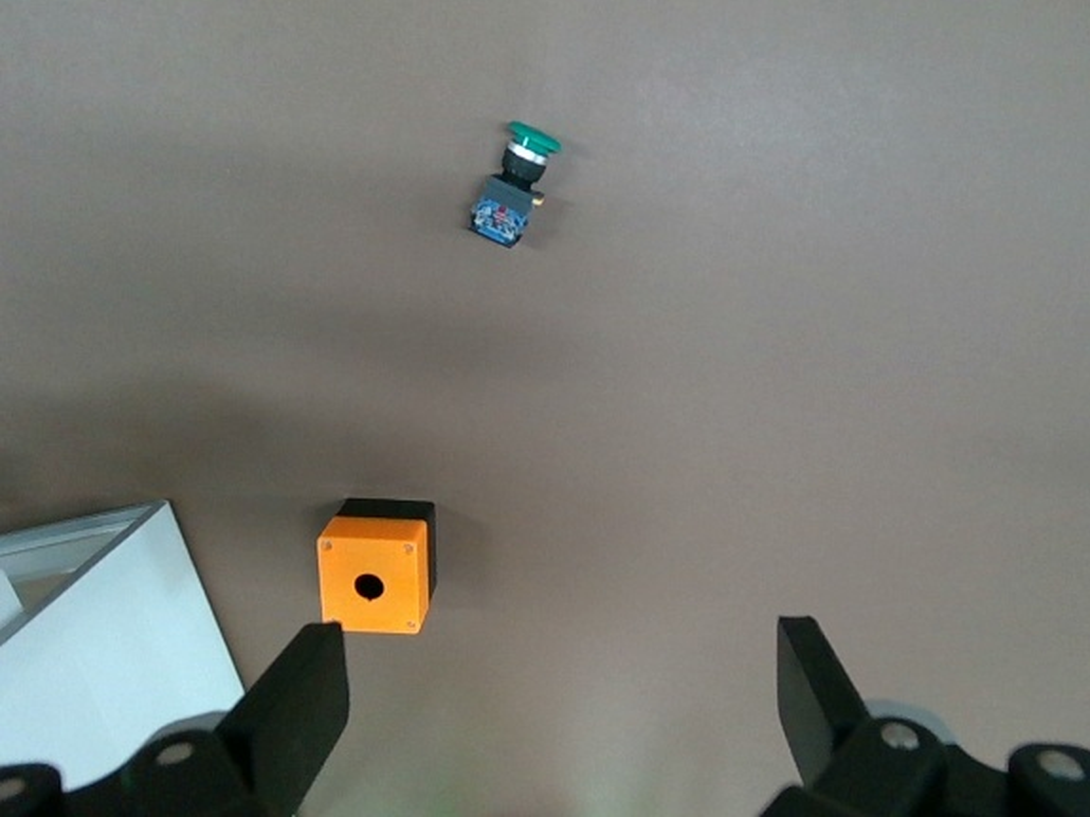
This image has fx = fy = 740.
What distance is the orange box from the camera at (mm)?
526
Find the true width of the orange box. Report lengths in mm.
81
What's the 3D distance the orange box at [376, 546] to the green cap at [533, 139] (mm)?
306
